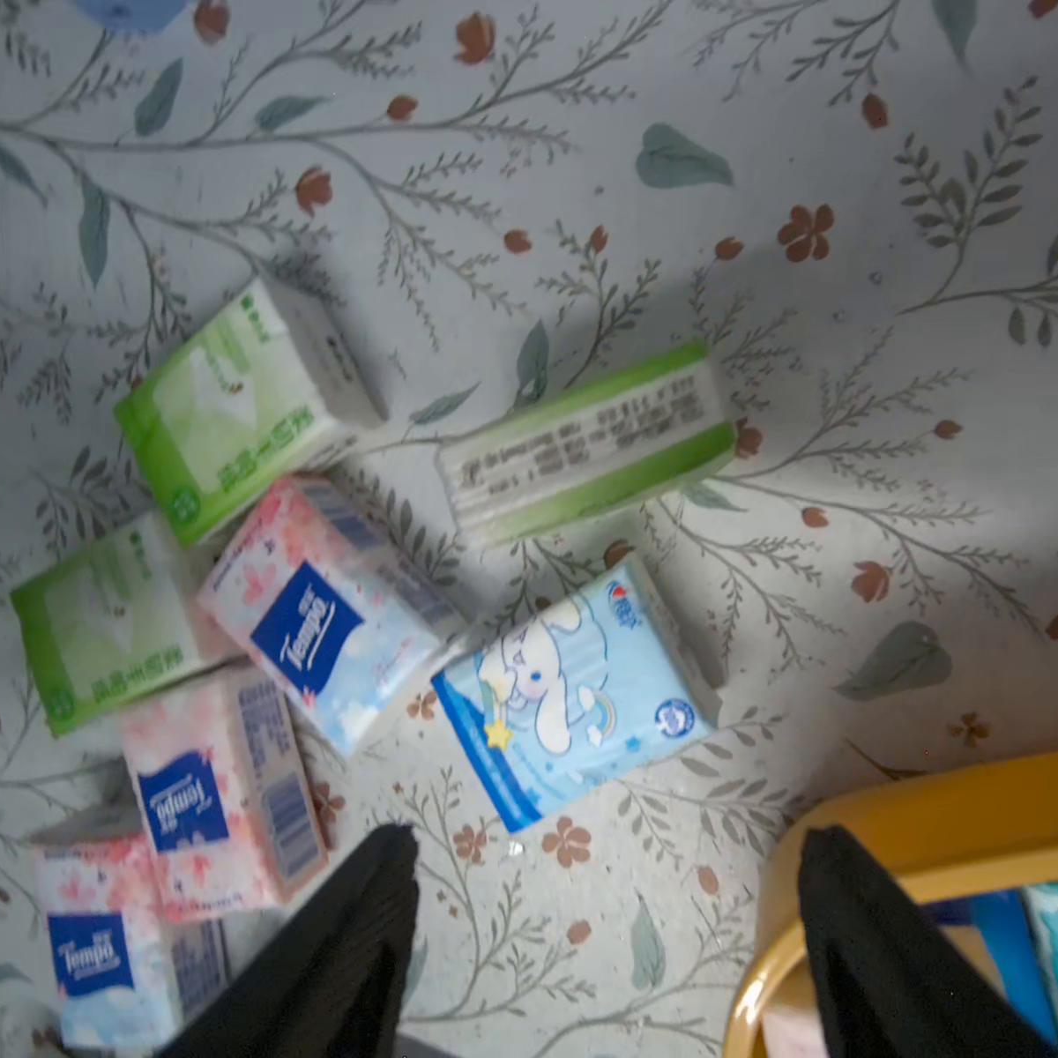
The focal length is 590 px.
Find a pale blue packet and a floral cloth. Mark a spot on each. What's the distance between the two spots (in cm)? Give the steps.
Pale blue packet: at (584, 696), depth ≈ 17.4 cm
Floral cloth: at (932, 204), depth ≈ 17.8 cm
Offset across the image ≈ 17.2 cm
Depth offset = 17.8 - 17.4 = 0.4 cm
Total distance = √(offset across the image² + depth offset²) = √(17.2² + 0.4²) = 17.2 cm
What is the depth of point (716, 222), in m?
0.191
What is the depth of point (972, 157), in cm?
17.5
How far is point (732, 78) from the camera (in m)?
0.189
